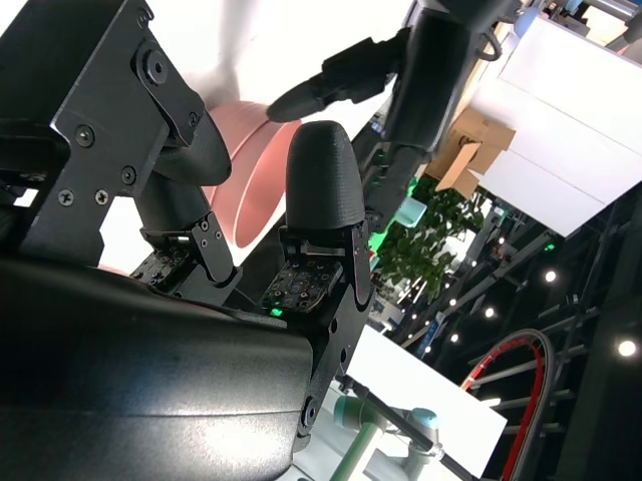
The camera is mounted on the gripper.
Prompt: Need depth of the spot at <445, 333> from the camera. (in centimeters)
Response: 494.3 cm

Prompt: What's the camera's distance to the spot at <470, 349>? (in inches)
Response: 190.8 in

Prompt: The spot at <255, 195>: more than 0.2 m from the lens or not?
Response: yes

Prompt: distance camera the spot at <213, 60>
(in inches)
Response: 11.6 in

